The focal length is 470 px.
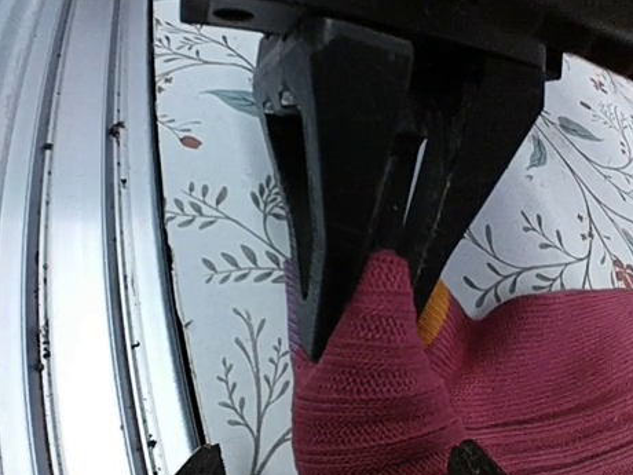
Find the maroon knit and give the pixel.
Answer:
(370, 450)

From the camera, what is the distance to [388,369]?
0.097m

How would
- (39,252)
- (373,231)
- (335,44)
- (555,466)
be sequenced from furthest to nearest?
(39,252) > (555,466) > (373,231) > (335,44)

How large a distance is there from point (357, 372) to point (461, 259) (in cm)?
8.5

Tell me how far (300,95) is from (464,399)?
97 mm

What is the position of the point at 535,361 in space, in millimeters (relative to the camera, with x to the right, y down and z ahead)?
(70, 40, 136)

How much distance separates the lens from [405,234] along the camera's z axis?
0.346 ft

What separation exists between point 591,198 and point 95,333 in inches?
8.47

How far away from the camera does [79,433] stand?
0.115 m

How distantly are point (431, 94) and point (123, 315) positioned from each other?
4.28 inches

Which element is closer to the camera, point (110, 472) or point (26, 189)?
point (110, 472)

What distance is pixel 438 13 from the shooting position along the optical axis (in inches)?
3.11

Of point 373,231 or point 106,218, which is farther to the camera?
point 106,218

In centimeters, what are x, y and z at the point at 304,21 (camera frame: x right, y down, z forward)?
(-0.2, -3.9, 7.9)

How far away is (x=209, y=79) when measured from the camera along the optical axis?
193mm

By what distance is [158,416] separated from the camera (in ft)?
0.402

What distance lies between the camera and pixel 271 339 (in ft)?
0.461

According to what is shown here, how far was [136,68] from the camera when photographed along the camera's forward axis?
0.190m
